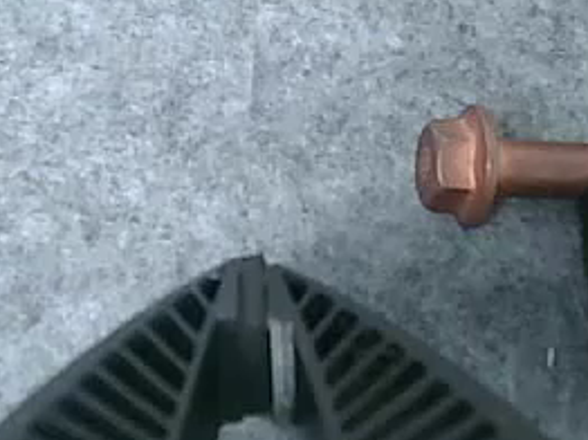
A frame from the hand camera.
When the surface at [256, 385] and the surface at [456, 360] are compared by camera distance, the farther is the surface at [456, 360].
Looking through the camera, the surface at [434, 385] is about 10.4cm away.
The 3D distance between the surface at [479, 171] and the surface at [434, 385] comes to 6.6cm.
In this photo, of the surface at [479, 171] and the surface at [366, 364], the more distant one is the surface at [479, 171].
